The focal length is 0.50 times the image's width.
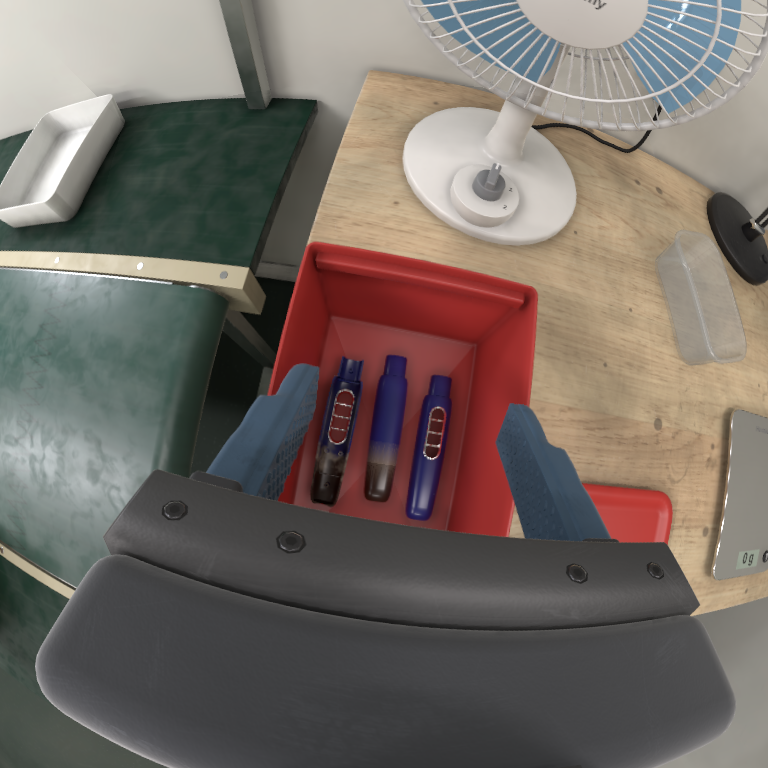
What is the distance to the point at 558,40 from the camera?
15.2cm

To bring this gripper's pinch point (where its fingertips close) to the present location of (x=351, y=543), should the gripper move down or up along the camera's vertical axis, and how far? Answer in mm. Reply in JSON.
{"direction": "down", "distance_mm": 17}

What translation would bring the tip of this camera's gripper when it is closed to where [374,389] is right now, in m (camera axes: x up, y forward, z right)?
(0.004, 0.183, -0.019)

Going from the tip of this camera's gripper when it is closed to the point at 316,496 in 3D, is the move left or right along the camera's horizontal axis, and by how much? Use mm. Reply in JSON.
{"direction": "left", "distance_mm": 68}

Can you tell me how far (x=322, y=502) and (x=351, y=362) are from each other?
122 mm

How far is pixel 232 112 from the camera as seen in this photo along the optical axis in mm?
471

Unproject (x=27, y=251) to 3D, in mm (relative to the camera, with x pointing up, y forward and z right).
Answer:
(219, 415, -590)

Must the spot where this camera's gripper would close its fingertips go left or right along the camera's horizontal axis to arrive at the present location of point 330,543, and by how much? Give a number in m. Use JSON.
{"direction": "left", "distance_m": 0.020}

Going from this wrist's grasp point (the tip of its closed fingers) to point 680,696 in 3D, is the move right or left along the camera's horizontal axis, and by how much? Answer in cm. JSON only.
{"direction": "right", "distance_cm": 3.4}

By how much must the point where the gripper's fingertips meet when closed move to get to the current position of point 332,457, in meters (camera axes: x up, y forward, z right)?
(-0.053, 0.169, -0.055)

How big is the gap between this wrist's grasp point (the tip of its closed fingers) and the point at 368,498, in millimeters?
181

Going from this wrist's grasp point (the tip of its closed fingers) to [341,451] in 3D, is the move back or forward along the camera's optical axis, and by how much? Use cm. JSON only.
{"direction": "forward", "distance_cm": 16.7}

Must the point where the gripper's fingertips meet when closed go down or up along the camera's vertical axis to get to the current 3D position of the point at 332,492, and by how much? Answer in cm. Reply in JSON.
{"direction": "down", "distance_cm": 8.3}

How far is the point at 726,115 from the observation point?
11.33 inches

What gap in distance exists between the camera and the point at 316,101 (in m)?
0.481

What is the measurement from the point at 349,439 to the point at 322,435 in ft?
0.075

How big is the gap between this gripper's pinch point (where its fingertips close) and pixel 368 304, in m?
0.172

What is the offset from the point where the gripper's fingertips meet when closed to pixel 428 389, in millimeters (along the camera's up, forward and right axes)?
(4, 185, 28)

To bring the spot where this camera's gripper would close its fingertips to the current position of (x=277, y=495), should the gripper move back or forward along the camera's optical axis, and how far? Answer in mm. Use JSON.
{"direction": "back", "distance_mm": 49}

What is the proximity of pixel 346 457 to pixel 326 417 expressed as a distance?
0.038m
